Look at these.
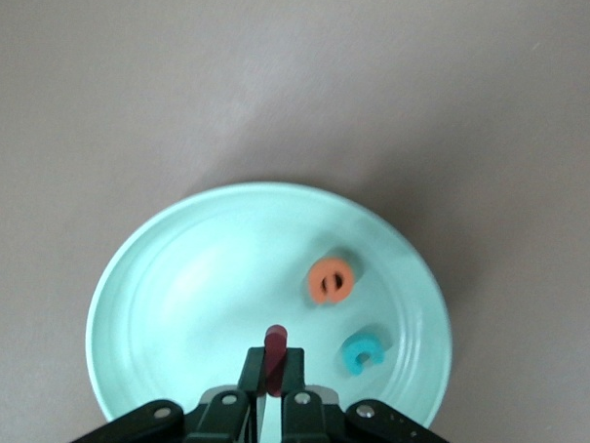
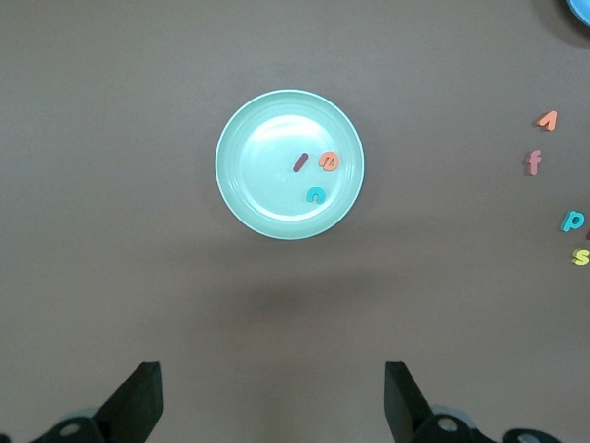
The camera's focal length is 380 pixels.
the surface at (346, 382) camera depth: 23.0 inches.
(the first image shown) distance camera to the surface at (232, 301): 8.6 inches.
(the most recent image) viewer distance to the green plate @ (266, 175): 20.7 inches.
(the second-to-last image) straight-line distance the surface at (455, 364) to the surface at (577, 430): 3.7 inches.
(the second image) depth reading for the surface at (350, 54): 19.8 inches.
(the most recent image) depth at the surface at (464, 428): 4.0 inches.
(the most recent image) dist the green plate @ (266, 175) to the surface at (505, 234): 14.1 inches.
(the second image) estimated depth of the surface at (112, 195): 21.0 inches.
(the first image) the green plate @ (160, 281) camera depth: 8.5 inches.
